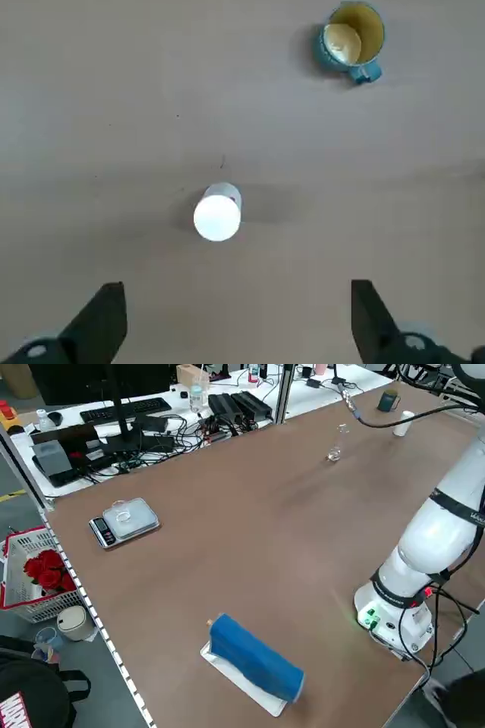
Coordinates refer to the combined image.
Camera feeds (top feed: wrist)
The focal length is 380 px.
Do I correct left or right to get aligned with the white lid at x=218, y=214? left
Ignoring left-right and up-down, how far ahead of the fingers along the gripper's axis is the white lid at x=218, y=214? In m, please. 0.311
